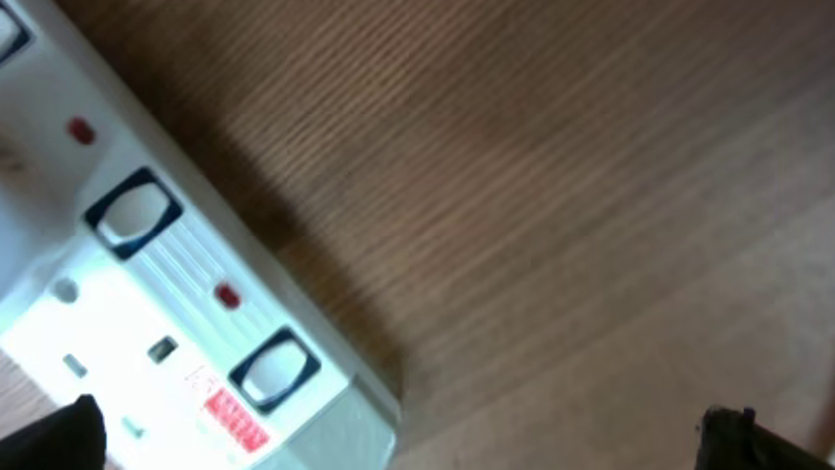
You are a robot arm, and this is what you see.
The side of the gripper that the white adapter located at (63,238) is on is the left.
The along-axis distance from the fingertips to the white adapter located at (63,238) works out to 5cm.
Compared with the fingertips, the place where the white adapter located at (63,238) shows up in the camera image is higher.
